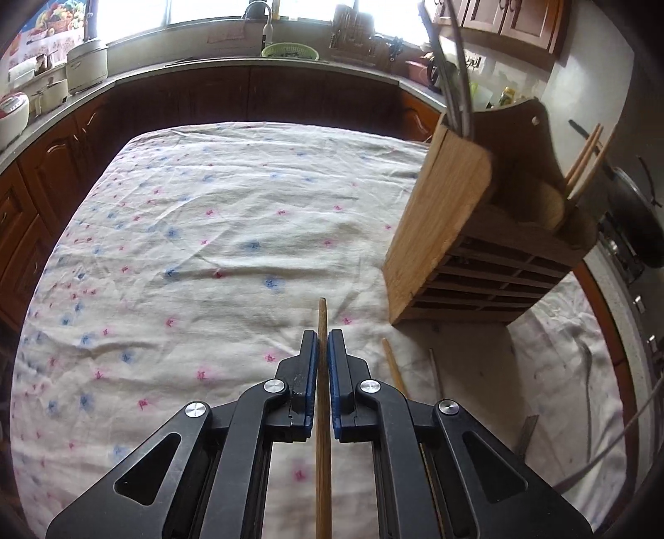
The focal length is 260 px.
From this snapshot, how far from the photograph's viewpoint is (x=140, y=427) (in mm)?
105

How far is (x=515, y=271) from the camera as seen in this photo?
0.443ft

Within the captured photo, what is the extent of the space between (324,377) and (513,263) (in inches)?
5.21

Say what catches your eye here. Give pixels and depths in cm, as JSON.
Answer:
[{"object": "light wooden chopstick", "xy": [323, 415], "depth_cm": 9.4}, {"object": "floral white tablecloth", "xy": [208, 232], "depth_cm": 20.9}]

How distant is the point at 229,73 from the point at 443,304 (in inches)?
48.27

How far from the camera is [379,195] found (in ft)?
0.947

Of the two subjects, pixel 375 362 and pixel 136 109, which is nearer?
pixel 375 362

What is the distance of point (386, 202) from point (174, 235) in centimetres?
22.8

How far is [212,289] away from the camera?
17.6 centimetres

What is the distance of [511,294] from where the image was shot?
157 millimetres

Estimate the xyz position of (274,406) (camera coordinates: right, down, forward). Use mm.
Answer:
(-14, 41, 70)

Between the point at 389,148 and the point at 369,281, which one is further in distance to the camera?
the point at 389,148

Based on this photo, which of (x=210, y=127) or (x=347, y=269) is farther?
(x=210, y=127)

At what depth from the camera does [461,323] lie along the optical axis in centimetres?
19.5

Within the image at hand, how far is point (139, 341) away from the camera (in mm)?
139

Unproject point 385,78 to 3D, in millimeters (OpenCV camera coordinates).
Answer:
(315, -920, 931)

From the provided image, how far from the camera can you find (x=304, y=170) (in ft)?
0.969

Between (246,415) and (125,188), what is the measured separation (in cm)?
31.1
